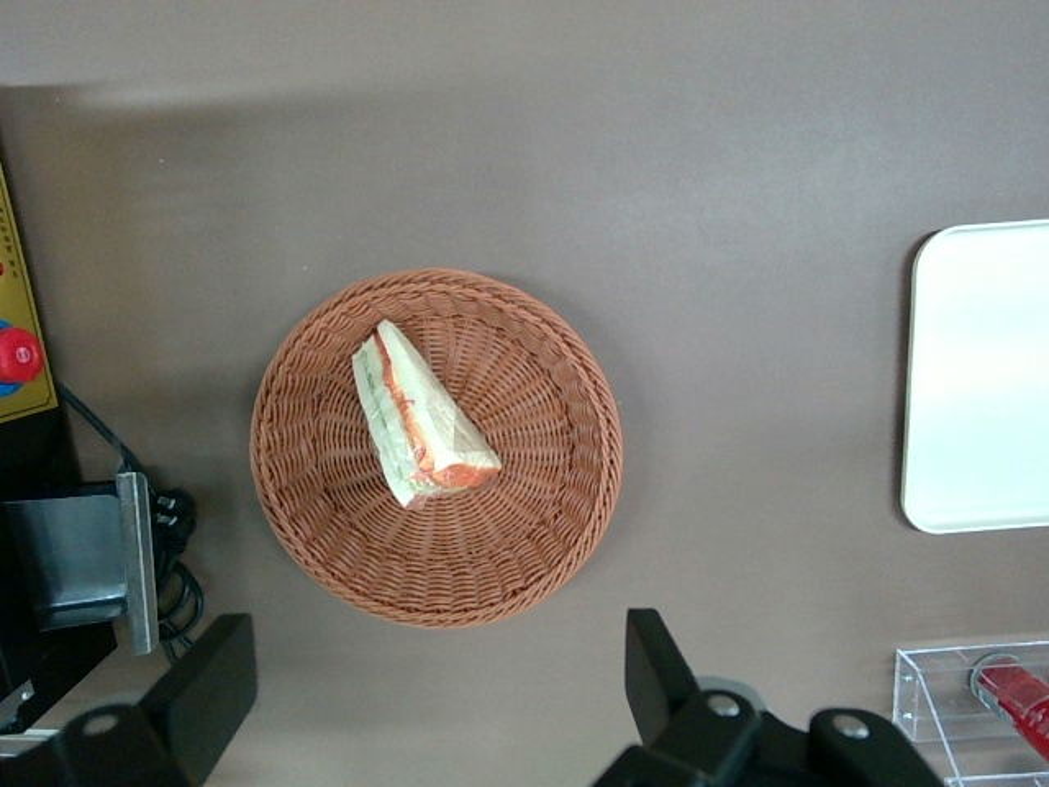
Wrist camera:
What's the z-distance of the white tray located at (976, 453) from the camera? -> It's roughly 552 millimeters from the lens.
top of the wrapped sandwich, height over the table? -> Its top is 131 millimeters up.
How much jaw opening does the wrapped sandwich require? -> That'd be about 68 millimeters.
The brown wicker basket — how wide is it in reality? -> 290 millimeters, roughly.
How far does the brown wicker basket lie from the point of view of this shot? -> About 529 millimeters from the camera.
